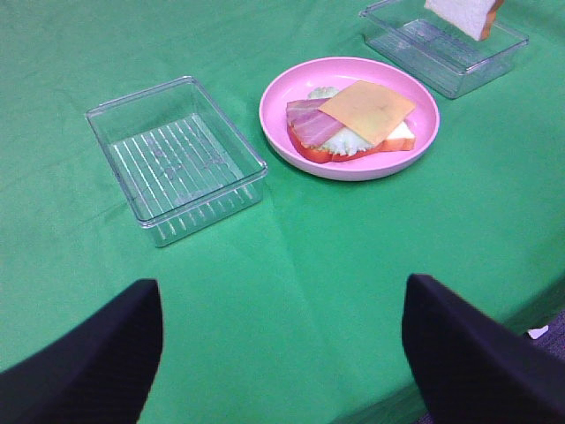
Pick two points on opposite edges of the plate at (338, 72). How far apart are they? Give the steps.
True span ≈ 20.8 cm
Edges: (259, 118), (439, 118)
Span in pixels = 439 - 259 = 180 px
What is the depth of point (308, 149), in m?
0.485
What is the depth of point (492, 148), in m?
0.514
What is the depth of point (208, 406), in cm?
33.4
